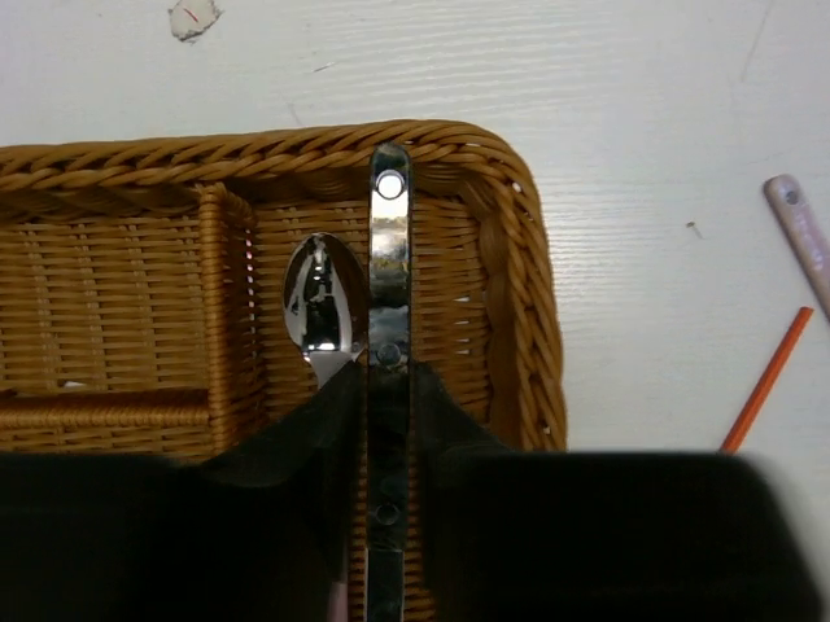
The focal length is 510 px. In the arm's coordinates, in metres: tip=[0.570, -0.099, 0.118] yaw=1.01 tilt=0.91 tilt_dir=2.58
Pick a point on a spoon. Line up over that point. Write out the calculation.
Spoon: at (324, 290)
Going straight down, the gripper lands at: (386, 373)
Offset right in the picture ~ -0.030 m
Offset up in the picture ~ 0.029 m
Picture right, in the arm's axes = (cos(yaw), sin(yaw)) = (cos(1.01), sin(1.01)) = (0.532, 0.847)
Picture up, in the arm's axes = (-sin(yaw), cos(yaw)) = (-0.847, 0.532)
Move = offset right * picture right + offset up * picture up = -0.030 * (0.532, 0.847) + 0.029 * (-0.847, 0.532) = (-0.041, -0.010) m
Goal = tip + move = (0.570, -0.099) + (-0.041, -0.010) = (0.529, -0.109) m
Length of the move = sqrt((-0.041)**2 + (-0.010)**2) = 0.042 m
Lined up before the move (within 0.02 m)? 0.042 >= 0.02, so no
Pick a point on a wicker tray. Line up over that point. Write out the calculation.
Wicker tray: at (125, 236)
Going straight down, the gripper lands at: (386, 373)
Offset right in the picture ~ -0.131 m
Offset up in the picture ~ 0.057 m
Picture right, in the arm's axes = (cos(yaw), sin(yaw)) = (cos(1.01), sin(1.01)) = (0.532, 0.847)
Picture up, in the arm's axes = (-sin(yaw), cos(yaw)) = (-0.847, 0.532)
Move = offset right * picture right + offset up * picture up = -0.131 * (0.532, 0.847) + 0.057 * (-0.847, 0.532) = (-0.118, -0.081) m
Goal = tip + move = (0.570, -0.099) + (-0.118, -0.081) = (0.452, -0.180) m
Length of the move = sqrt((-0.118)**2 + (-0.081)**2) = 0.143 m
Lined up before the move (within 0.02 m)? 0.143 >= 0.02, so no
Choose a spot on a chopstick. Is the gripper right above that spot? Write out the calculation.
Chopstick: at (761, 389)
Going straight down, the gripper lands at: (386, 373)
Offset right in the picture ~ 0.177 m
Offset up in the picture ~ -0.016 m
Picture right, in the arm's axes = (cos(yaw), sin(yaw)) = (cos(1.01), sin(1.01)) = (0.532, 0.847)
Picture up, in the arm's axes = (-sin(yaw), cos(yaw)) = (-0.847, 0.532)
Move = offset right * picture right + offset up * picture up = 0.177 * (0.532, 0.847) + (-0.016) * (-0.847, 0.532) = (0.108, 0.141) m
Goal = tip + move = (0.570, -0.099) + (0.108, 0.141) = (0.678, 0.042) m
Length of the move = sqrt(0.108**2 + 0.141**2) = 0.178 m
Lined up (within 0.02 m)? 0.178 >= 0.02, so no
